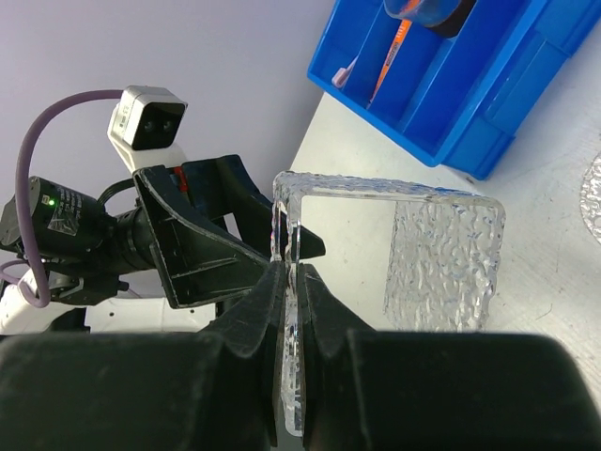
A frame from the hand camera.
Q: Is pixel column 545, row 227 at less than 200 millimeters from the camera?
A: no
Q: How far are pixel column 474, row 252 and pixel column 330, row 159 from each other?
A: 512 millimeters
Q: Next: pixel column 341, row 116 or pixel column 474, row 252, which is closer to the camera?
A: Pixel column 474, row 252.
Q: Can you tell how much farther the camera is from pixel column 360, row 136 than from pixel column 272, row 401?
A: About 521 millimeters further away.
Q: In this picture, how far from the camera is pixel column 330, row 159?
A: Its depth is about 666 millimeters.
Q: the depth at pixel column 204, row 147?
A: Roughly 764 millimeters.
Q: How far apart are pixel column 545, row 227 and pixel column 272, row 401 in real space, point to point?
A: Around 349 millimeters.
